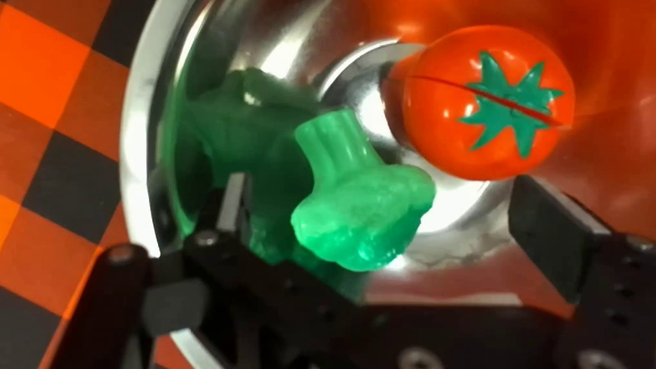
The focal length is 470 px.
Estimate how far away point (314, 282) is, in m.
0.094
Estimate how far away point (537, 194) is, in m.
0.145
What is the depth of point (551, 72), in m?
0.155
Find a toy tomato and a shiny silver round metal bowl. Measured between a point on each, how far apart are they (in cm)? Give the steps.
Toy tomato: pixel (487, 100), depth ≈ 15.4 cm
Shiny silver round metal bowl: pixel (250, 11), depth ≈ 16.1 cm
Difference across the image ≈ 8.3 cm
Depth difference = 16.1 - 15.4 = 0.7 cm
Distance = √(difference across the image² + depth difference²) = √(8.3² + 0.7²) = 8.3 cm
